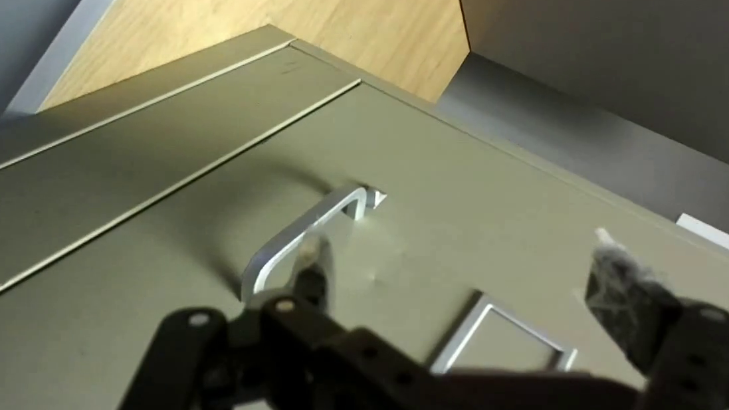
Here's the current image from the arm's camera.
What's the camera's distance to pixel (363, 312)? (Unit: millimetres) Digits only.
251

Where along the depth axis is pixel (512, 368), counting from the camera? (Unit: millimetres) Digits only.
240

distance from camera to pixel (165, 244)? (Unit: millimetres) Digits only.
265

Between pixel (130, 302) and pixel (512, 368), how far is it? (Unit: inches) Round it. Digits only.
8

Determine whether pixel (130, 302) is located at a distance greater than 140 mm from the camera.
yes

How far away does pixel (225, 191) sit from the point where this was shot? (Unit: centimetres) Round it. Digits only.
30

